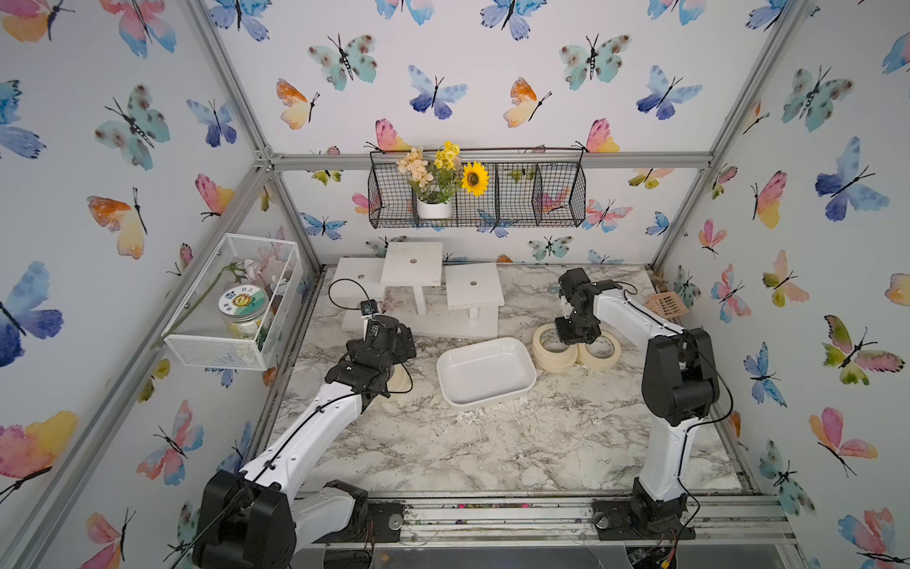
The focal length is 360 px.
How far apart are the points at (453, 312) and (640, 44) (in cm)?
78.6
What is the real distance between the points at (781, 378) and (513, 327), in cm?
63.2
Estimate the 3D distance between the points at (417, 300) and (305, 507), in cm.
59.4
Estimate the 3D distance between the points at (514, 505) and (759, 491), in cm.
58.4
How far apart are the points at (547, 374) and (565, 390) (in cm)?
6.4
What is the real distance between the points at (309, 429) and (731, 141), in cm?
112.4
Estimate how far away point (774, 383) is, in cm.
78.5
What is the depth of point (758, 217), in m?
0.828
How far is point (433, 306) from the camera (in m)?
1.108
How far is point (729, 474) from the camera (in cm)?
81.6
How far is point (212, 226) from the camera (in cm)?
76.9
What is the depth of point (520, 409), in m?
0.915
